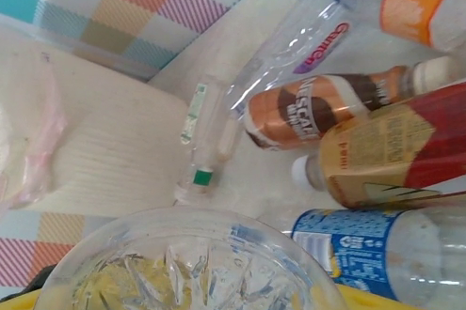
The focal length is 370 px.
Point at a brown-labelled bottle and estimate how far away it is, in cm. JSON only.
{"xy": [291, 115], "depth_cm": 30.5}
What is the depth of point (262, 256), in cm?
8.5
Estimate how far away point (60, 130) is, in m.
0.444
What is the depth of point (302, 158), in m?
0.301
